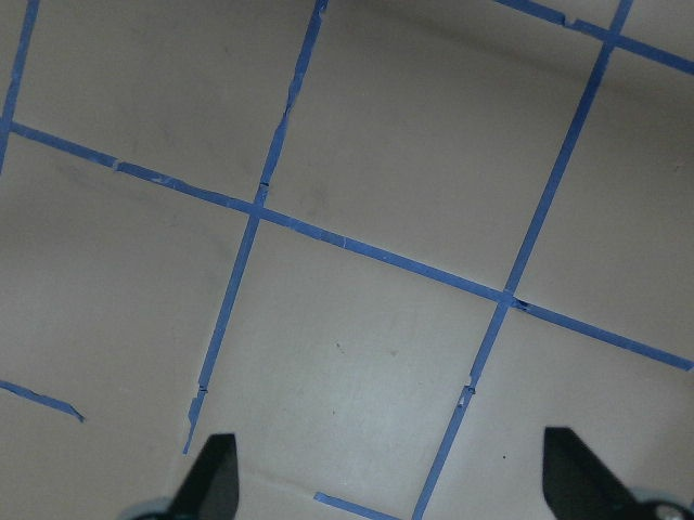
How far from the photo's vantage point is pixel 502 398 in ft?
1.542

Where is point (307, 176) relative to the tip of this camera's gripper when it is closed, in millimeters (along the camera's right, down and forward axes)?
(-51, -132, 285)

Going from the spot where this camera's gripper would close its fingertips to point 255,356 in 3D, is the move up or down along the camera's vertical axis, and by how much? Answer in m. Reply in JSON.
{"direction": "down", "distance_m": 0.034}

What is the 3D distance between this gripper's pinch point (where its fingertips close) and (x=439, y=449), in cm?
35.2

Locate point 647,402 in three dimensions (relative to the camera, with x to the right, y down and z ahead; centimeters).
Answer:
(27.5, 13.6, 46.5)

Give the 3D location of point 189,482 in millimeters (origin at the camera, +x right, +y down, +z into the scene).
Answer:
(-38, 53, 117)

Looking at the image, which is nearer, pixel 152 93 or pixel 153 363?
pixel 152 93

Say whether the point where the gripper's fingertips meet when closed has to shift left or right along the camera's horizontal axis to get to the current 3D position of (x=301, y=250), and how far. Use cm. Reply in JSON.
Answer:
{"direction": "left", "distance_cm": 5.7}

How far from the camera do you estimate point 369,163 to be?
441 mm

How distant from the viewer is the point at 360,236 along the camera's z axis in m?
0.452

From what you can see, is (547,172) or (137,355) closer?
(547,172)

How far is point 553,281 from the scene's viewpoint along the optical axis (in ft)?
1.480

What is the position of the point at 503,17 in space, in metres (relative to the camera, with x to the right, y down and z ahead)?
(0.126, -0.201, 0.419)

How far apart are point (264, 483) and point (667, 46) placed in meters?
0.538

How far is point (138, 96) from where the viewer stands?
440 mm

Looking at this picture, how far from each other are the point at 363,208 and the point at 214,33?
19.8 centimetres

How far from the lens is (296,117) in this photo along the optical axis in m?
0.438

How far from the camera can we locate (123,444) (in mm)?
493

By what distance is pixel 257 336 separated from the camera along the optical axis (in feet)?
1.542

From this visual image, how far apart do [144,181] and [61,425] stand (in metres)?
0.258

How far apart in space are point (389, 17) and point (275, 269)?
0.784ft

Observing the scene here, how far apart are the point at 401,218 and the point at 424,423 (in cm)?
19.7

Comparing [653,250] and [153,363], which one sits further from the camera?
[153,363]

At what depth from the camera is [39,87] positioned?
44.2 centimetres

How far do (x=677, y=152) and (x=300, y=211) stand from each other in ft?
1.085
